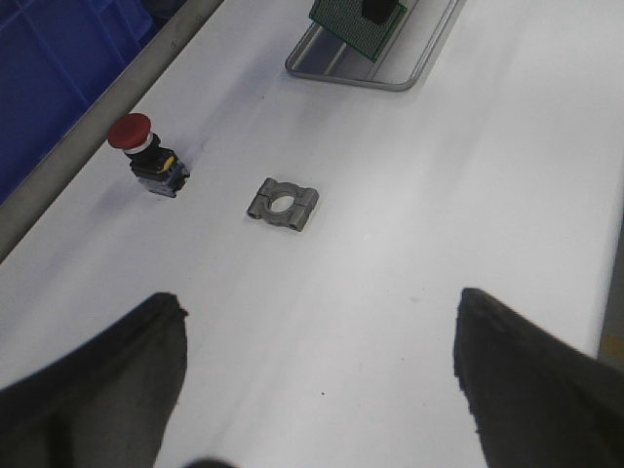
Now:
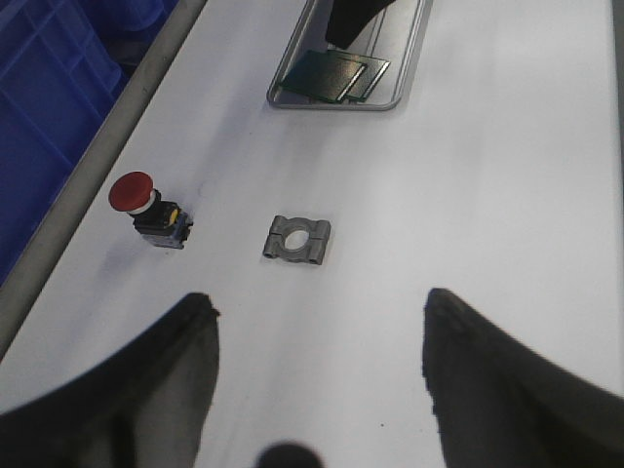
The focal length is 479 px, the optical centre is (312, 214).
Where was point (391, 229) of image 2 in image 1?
[376, 207]
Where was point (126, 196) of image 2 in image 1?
[123, 134]
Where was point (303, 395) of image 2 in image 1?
[255, 352]
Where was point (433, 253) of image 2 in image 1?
[412, 236]
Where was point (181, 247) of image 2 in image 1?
[174, 196]
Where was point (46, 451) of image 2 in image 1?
on the gripper
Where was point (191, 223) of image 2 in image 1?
[187, 175]
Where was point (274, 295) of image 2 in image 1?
[249, 254]
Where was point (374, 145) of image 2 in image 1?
[380, 124]
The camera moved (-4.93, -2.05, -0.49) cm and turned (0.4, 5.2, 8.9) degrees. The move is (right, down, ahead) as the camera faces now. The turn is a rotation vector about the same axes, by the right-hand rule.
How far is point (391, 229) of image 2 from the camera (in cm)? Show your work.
Match in image 1: (376, 207)
Lens distortion: small
Corrected for the turn = (376, 207) rotated by (-0.4, -5.2, -8.9) degrees = (331, 204)
Shift in x = 331 − 391 = -60 px
Pixels from centre = 331 − 312 = 19 px
Depth = (focal length × move right − pixels from centre × move ahead) / shift = (479 × (-4.93) − 19 × (-0.49)) / (-60) = (-2361.47 − (-9.31)) / (-60) = -2352.16 / (-60) = 39.2 cm
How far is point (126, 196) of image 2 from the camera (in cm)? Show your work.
Match in image 1: (123, 134)
Lens distortion: small
Corrected for the turn = (123, 134) rotated by (-0.4, -5.2, -8.9) degrees = (61, 169)
Shift in x = 61 − 126 = -65 px
Pixels from centre = 61 − 312 = -251 px
Depth = (focal length × move right − pixels from centre × move ahead) / shift = (479 × (-4.93) − (-251) × (-0.49)) / (-65) = (-2361.47 − 122.99) / (-65) = -2484.46 / (-65) = 38.2 cm
